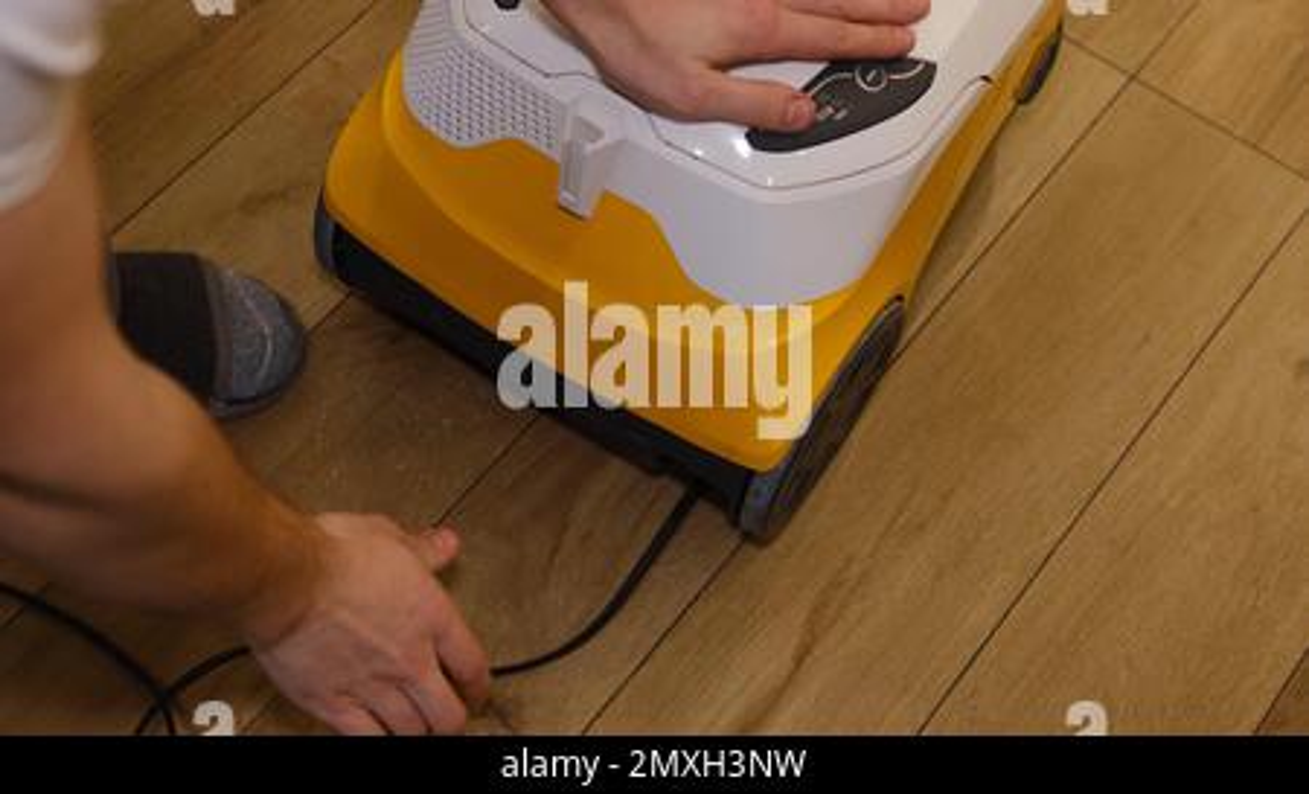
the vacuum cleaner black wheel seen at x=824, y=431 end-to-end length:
0.17m
